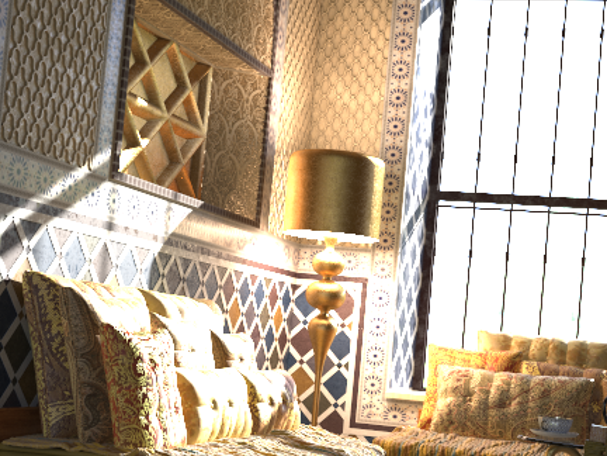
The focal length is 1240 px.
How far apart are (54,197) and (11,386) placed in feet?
3.27

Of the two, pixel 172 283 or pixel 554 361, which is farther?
pixel 554 361

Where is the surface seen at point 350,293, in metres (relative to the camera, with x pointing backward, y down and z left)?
(-10.24, 0.54, -0.39)

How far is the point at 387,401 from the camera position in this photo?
1004 centimetres

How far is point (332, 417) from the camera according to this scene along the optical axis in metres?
10.2

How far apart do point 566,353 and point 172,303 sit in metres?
3.45

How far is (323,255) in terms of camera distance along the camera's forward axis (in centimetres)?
943

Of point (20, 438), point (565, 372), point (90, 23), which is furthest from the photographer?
point (565, 372)

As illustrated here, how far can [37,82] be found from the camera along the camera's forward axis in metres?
6.29

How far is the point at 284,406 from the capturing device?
7.76m

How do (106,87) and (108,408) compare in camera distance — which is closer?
(108,408)

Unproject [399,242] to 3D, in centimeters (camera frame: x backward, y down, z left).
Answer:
(-1017, 12, -79)

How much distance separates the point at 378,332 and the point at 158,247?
2.92 meters

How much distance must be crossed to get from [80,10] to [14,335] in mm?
1761

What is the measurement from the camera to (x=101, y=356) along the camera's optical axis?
6.07 metres

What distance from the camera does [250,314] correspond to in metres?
9.41

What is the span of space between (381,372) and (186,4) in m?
3.61

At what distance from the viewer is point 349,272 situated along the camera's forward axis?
404 inches

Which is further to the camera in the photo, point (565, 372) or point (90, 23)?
point (565, 372)

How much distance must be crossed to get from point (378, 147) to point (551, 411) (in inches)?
107

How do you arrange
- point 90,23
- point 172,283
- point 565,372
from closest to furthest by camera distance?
point 90,23
point 172,283
point 565,372

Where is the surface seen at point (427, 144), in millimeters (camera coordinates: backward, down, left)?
(-10944, -730, -1094)

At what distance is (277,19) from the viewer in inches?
375
